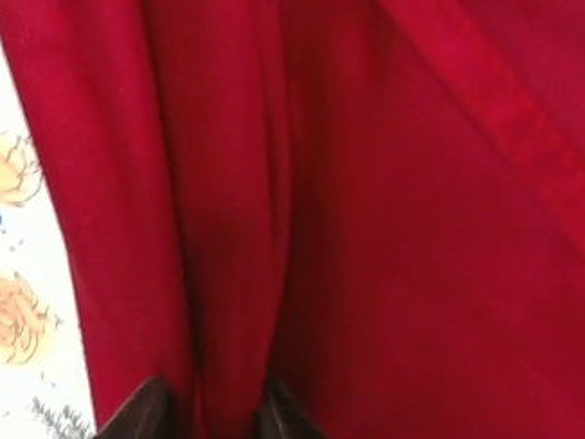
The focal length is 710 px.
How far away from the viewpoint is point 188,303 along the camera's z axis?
0.14 m

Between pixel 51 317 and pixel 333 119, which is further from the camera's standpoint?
pixel 51 317

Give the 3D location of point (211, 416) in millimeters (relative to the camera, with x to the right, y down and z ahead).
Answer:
(-17, 41, 142)

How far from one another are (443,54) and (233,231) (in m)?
0.05

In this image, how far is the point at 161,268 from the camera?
13.9cm

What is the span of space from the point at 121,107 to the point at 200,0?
24mm

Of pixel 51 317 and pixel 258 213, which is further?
pixel 51 317

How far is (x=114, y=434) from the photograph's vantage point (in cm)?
10.2

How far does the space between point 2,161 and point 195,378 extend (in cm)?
6.3

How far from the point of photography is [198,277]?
0.14m

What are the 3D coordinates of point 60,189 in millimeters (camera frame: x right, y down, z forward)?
(-48, -6, 144)

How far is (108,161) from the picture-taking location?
13.8 cm

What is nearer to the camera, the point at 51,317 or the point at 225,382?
the point at 225,382

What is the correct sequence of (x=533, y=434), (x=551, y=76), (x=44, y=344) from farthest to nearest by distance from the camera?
(x=44, y=344) → (x=533, y=434) → (x=551, y=76)

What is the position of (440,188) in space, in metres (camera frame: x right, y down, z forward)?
(0.026, -0.005, 0.132)

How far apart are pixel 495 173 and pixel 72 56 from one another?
8.1 centimetres

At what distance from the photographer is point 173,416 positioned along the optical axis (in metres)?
0.14

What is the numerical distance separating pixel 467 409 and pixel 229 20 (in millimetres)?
89

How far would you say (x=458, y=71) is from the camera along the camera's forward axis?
12.5 cm

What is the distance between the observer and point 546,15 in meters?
0.12

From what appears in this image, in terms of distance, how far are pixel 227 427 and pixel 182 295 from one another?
1.13 inches

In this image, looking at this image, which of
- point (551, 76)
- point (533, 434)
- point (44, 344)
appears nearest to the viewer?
point (551, 76)

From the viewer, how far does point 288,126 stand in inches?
5.25
